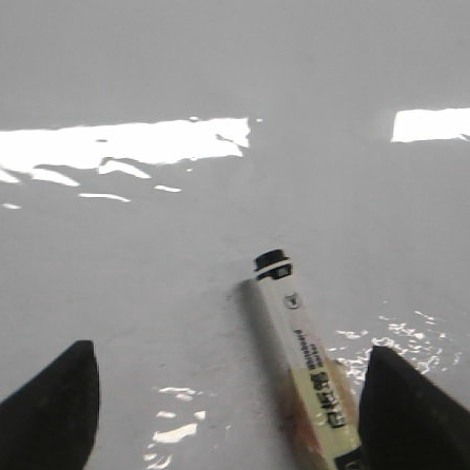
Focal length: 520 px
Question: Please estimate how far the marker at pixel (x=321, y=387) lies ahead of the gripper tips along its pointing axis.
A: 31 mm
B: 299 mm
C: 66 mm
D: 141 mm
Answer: C

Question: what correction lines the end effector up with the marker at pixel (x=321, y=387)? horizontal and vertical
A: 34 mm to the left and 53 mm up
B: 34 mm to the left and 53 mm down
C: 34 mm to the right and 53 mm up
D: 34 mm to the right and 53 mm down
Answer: D

